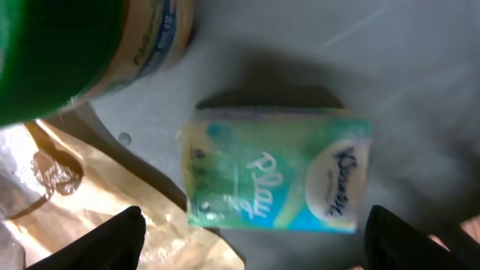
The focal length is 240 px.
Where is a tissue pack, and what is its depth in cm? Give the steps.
Pixel: (277, 169)
Edges: (182, 164), (367, 172)
Size in the image = sqrt((367 - 182)^2 + (172 - 164)^2) = 185 px
Physical size: about 7.1 cm
Depth = focal length * physical size / size in the image = 240 * 7.1 / 185 = 9.2 cm
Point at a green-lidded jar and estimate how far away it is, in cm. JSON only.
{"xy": [89, 45], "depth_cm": 4.4}
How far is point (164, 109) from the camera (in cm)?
11.9
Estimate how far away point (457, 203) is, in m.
0.116
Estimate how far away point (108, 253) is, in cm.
7.1
